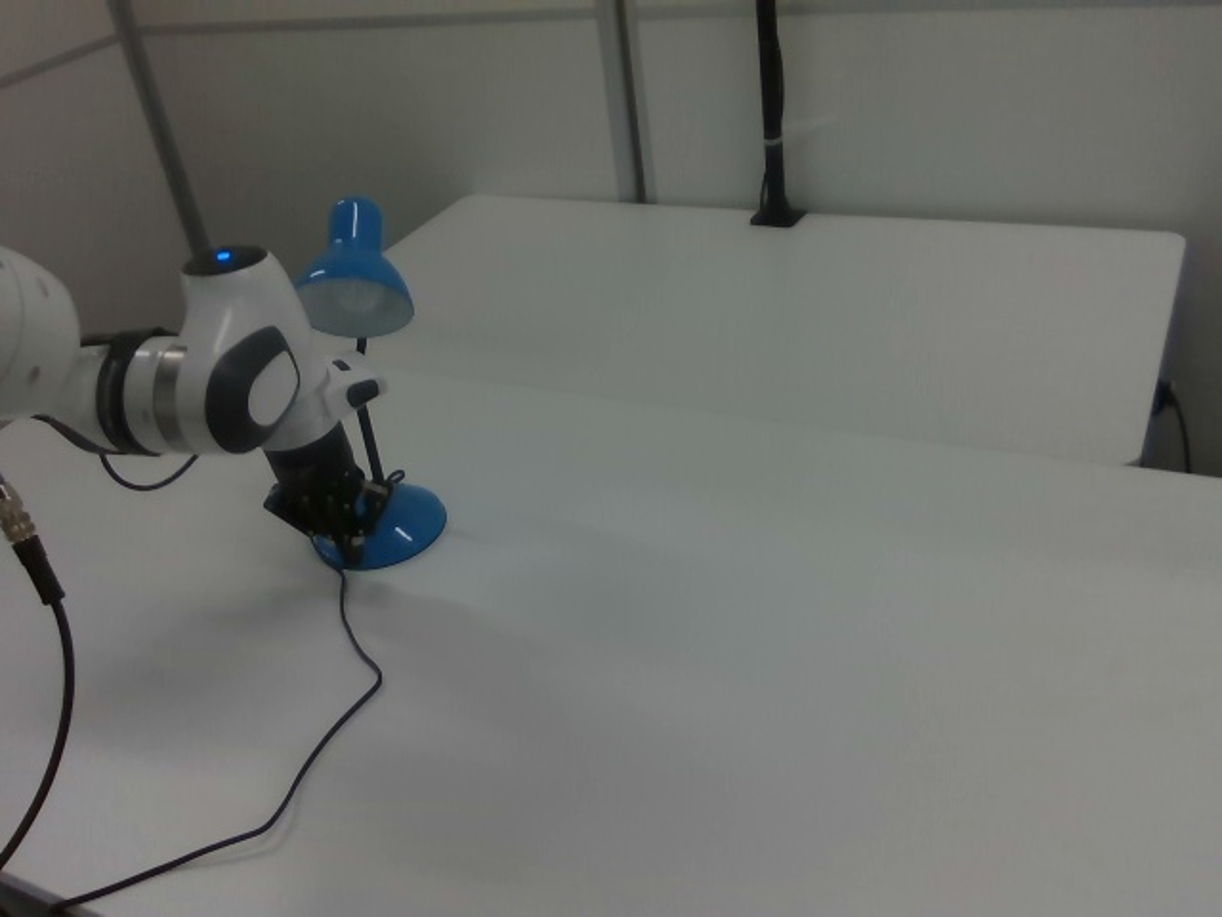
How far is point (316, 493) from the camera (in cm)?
111.4
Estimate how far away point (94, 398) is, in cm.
91.5
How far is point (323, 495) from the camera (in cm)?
111.4
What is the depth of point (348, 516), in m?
1.13
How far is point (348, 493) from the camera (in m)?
1.11
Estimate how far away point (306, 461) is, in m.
1.05
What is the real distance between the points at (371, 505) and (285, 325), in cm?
21.5
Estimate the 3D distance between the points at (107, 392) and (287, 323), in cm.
15.2
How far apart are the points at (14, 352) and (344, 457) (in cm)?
42.1
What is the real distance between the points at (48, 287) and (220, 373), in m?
0.20
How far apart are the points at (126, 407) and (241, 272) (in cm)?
14.0
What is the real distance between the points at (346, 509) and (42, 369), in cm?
44.0
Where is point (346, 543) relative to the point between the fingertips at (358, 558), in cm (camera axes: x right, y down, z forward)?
-0.8, -1.7, -1.5
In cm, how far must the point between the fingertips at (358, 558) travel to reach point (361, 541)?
3.4
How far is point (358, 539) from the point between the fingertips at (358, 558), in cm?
3.8
